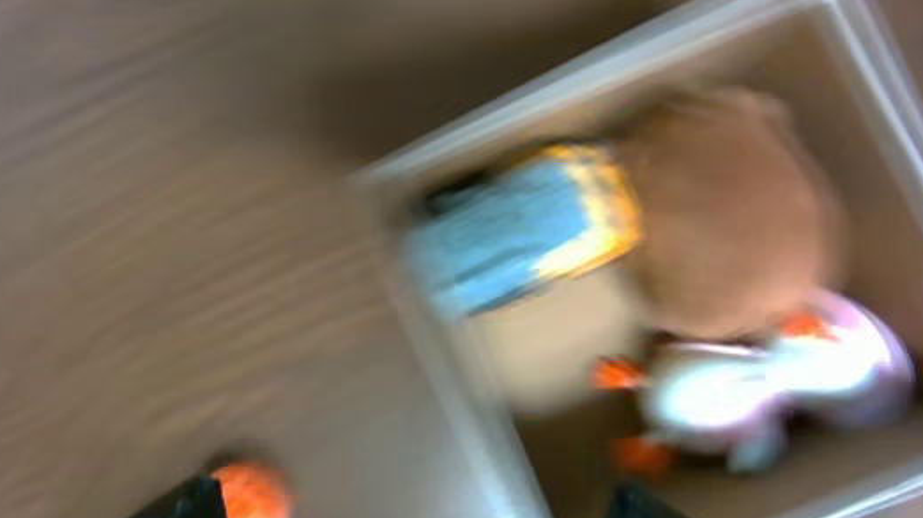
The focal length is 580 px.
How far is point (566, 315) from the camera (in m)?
0.310
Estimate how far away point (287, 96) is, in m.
0.328
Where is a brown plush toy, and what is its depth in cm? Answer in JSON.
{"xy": [734, 257], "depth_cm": 22.2}
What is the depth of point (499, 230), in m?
0.241
